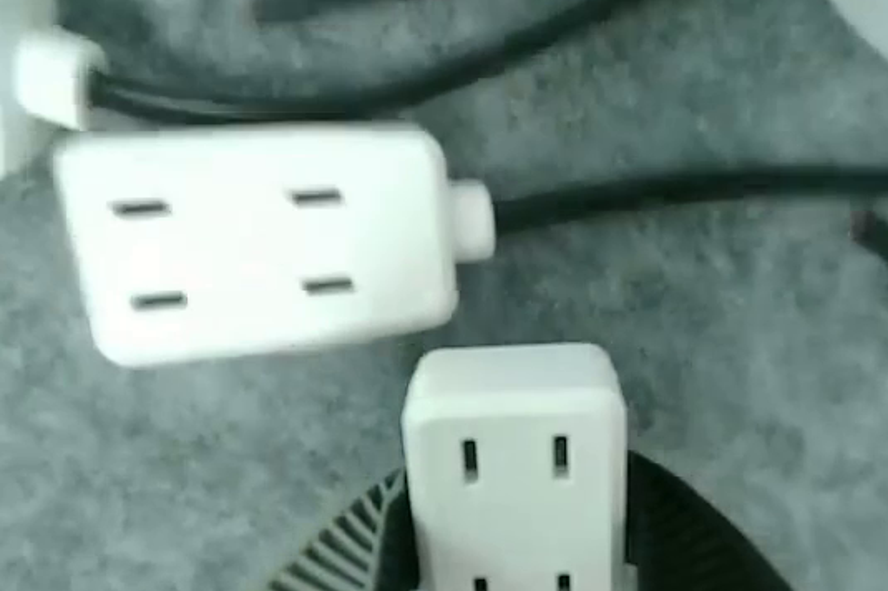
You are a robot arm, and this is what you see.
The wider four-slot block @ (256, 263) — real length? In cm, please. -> 5.6
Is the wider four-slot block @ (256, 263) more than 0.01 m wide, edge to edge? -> Yes.
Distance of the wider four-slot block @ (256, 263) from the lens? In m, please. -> 0.101
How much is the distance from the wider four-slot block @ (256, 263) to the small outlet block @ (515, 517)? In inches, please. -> 1.9
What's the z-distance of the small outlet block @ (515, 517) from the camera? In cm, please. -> 10.5
